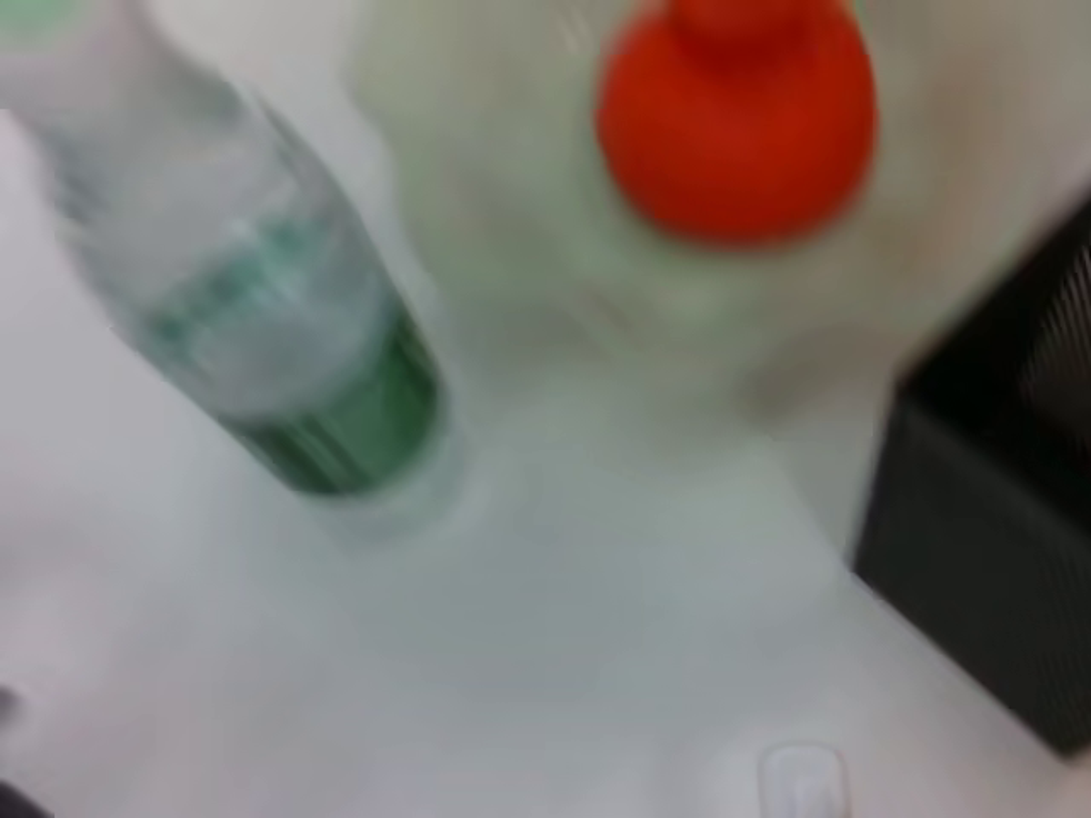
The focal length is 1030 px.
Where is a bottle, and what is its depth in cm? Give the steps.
Pixel: (256, 326)
Edges: (103, 299), (319, 162)
Size in pixels = sqrt((319 - 103)**2 + (299 - 162)**2) = 256 px
Physical size ~ 5.3 cm
Depth = focal length * physical size / size in pixels = 1030 * 5.3 / 256 = 21.3 cm
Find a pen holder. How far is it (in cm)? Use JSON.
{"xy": [1006, 495], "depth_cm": 19.0}
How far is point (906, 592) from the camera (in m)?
0.267
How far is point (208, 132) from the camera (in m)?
0.197
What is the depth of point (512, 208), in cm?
34.1
